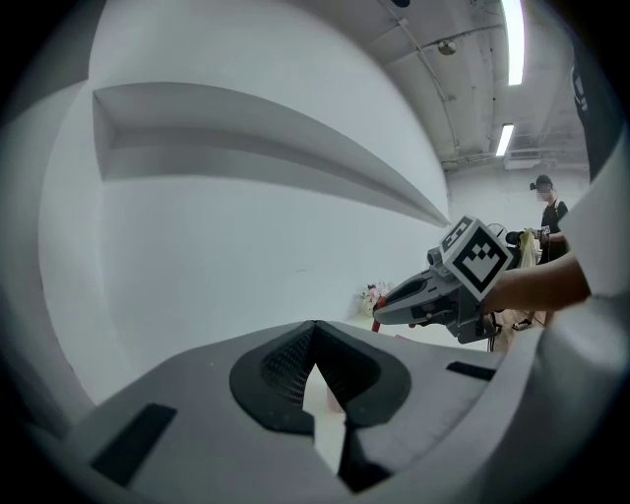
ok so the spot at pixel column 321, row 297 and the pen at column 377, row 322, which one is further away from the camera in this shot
spot at pixel column 321, row 297

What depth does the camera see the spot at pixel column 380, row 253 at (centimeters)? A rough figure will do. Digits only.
82

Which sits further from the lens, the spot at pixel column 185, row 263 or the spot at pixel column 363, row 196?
spot at pixel column 363, row 196

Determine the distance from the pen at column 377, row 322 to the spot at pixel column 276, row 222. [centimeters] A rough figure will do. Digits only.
37

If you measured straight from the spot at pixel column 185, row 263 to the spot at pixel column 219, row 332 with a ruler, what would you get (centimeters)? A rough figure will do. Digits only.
21

